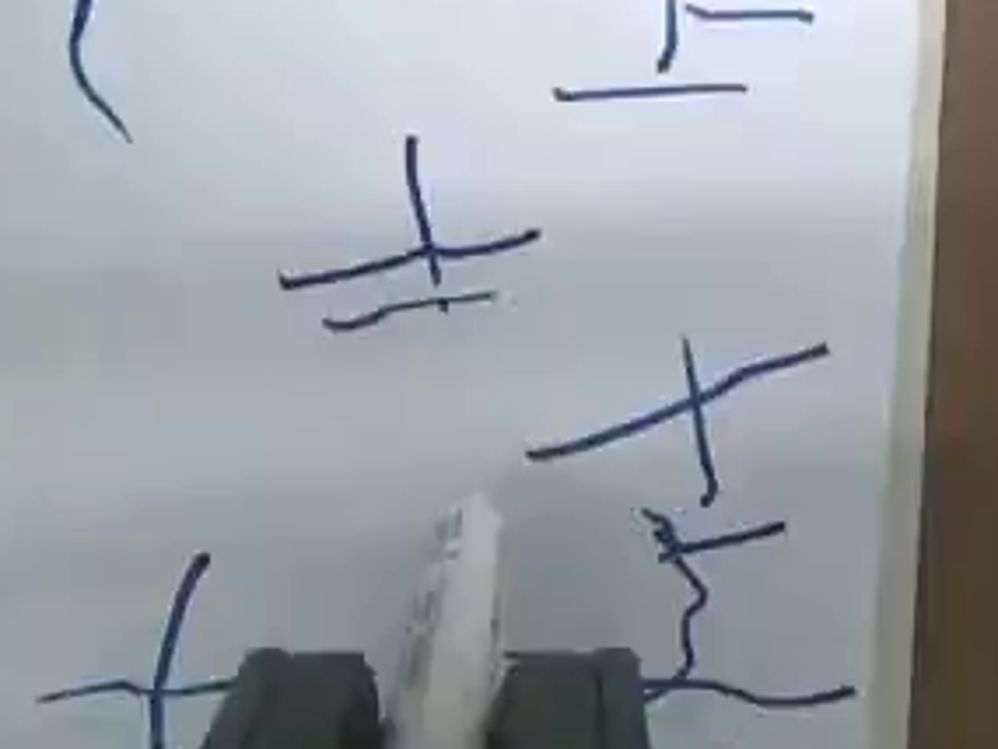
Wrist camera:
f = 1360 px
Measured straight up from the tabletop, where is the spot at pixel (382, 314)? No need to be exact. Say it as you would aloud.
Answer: zero centimetres
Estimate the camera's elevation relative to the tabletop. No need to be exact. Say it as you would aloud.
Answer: twenty-nine centimetres
